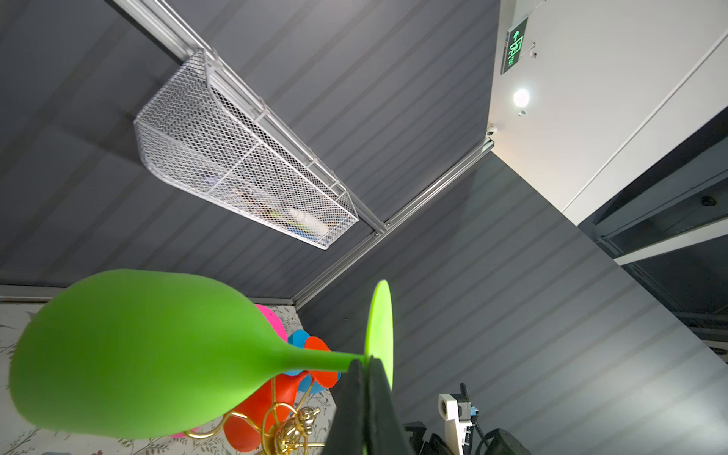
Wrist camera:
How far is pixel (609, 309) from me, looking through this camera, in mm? Roughly 697 millimeters from the viewpoint.
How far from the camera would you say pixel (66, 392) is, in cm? I'd estimate 10.7 centimeters.
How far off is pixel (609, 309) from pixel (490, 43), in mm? Around 725 millimeters.
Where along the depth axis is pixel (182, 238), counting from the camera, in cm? 52.9 centimeters.
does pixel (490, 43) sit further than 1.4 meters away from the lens No
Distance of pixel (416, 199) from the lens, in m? Estimated at 0.968 meters.
